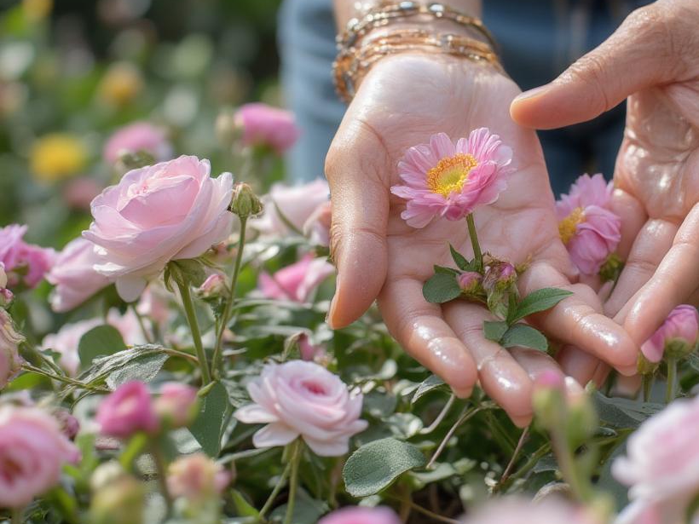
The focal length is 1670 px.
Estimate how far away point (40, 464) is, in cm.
50.9
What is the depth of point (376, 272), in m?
0.656
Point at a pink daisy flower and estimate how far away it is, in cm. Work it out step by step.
Pixel: (452, 175)
Edges: (401, 198), (511, 150)
Apparent size = sqrt((511 - 401)**2 + (198 - 150)**2) = 120 px
Physical size ~ 4.8 cm
Distance = focal length * physical size / apparent size = 1670 * 4.8 / 120 = 66.8 cm
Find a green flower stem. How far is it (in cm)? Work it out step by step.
Pixel: (229, 302)
Edges: (212, 377), (247, 217)
Apparent size = sqrt((247 - 212)**2 + (377 - 217)**2) = 164 px
Physical size ~ 6.4 cm
Distance = focal length * physical size / apparent size = 1670 * 6.4 / 164 = 65.2 cm
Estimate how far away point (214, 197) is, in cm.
62.1
